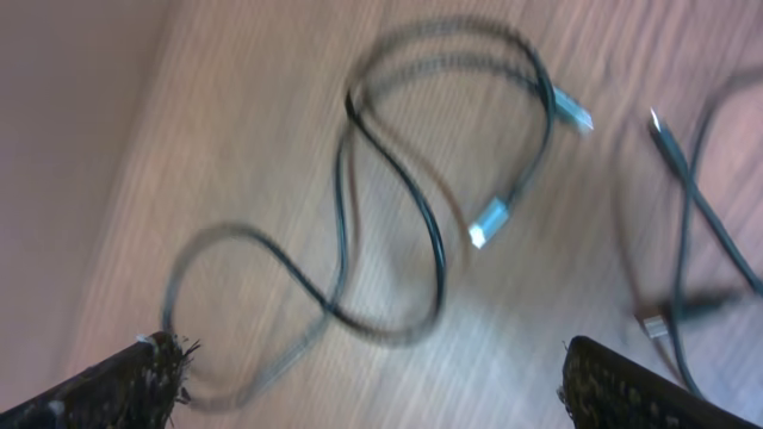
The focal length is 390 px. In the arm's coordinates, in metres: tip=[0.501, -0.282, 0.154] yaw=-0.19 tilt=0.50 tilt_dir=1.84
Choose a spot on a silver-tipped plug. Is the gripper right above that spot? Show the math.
Silver-tipped plug: at (494, 216)
Going straight down, the gripper lands at: (435, 272)
Gap right in the picture: about 0.035 m
Gap up in the picture: about 0.035 m
Picture right, in the arm's axes = (cos(yaw), sin(yaw)) = (cos(-0.19), sin(-0.19)) = (0.982, -0.189)
Picture up, in the arm's axes = (-sin(yaw), cos(yaw)) = (0.189, 0.982)
Move = gap right * picture right + gap up * picture up = 0.035 * (0.982, -0.189) + 0.035 * (0.189, 0.982) = (0.041, 0.028) m
Goal = tip + move = (0.501, -0.282) + (0.041, 0.028) = (0.542, -0.254) m
Distance to move = sqrt(0.041^2 + 0.028^2) = 0.050 m
Lined up (within 0.02 m)? 0.050 >= 0.02, so no
